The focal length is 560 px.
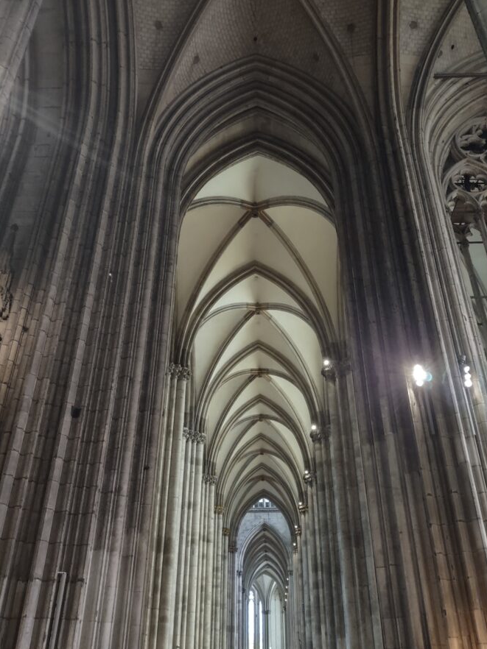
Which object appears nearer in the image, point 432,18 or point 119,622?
point 119,622

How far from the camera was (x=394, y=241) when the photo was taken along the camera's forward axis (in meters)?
9.88

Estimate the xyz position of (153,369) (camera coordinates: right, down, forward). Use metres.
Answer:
(-1.53, 0.77, 9.54)

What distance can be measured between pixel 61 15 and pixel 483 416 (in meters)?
9.68

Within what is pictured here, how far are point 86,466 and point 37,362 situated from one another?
1500 mm

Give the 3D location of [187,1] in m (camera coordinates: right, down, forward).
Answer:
(-1.13, -6.56, 11.39)

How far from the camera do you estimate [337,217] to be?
1139 centimetres

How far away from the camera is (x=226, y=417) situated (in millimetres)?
25282

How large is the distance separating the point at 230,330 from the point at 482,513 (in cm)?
1428

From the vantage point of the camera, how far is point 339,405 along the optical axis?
15.8m

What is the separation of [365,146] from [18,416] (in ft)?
27.3

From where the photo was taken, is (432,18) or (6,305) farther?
(432,18)

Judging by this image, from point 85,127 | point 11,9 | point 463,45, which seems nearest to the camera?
point 11,9

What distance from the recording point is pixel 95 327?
824cm

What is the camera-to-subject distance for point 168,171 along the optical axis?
38.0ft

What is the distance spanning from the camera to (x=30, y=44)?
10.0 meters

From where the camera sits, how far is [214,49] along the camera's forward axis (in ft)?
39.8

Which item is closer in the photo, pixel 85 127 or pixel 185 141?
pixel 85 127

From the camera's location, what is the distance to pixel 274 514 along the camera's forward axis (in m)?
41.9

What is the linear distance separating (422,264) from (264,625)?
161ft

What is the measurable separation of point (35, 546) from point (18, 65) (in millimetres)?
5153

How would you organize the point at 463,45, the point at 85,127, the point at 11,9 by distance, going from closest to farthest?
the point at 11,9 → the point at 85,127 → the point at 463,45

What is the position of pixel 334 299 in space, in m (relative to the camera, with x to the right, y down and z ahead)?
(2.81, -0.76, 17.08)
